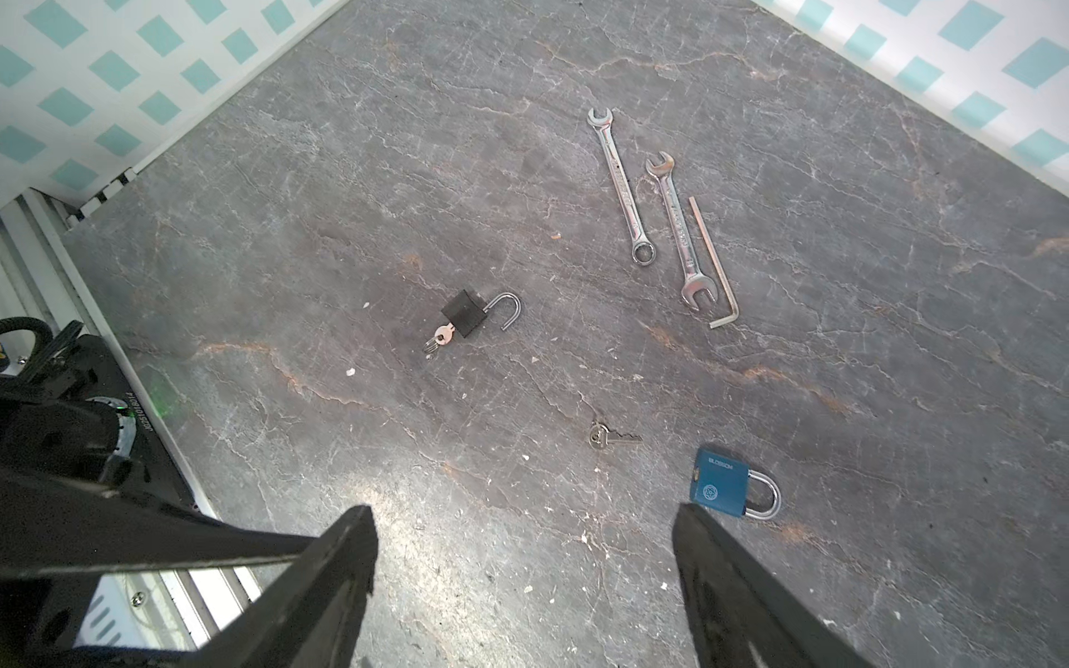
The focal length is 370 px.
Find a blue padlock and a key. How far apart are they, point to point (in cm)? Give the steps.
Blue padlock: pixel (718, 485), depth ≈ 27.9 cm
Key: pixel (603, 437), depth ≈ 30.7 cm
Offset in the image plane ≈ 8.4 cm
Depth offset = 30.7 - 27.9 = 2.8 cm
Total distance = √(offset in the image plane² + depth offset²) = √(8.4² + 2.8²) = 8.9 cm
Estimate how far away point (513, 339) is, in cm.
33.5
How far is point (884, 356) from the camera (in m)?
0.306
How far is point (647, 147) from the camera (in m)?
0.371
